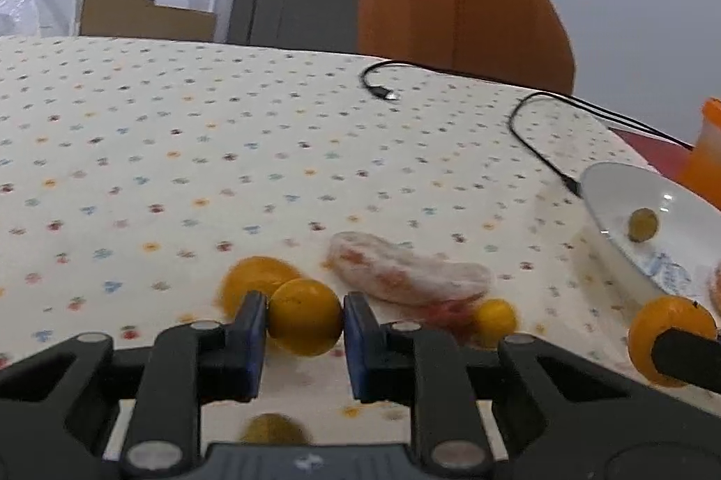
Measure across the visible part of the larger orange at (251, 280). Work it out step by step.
Physical size: about 3.2 cm
Opposite edges: (218, 302), (282, 261)
Apparent size = sqrt((282 - 218)^2 + (302 - 261)^2) = 76 px
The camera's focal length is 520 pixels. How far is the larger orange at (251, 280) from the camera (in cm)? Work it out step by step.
Distance = focal length * physical size / apparent size = 520 * 3.2 / 76 = 21.9 cm
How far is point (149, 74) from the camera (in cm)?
42.5
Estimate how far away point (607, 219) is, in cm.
34.5
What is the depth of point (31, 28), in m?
1.35
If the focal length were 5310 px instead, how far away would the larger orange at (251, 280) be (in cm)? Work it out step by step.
Distance = focal length * physical size / apparent size = 5310 * 3.2 / 76 = 223.6 cm
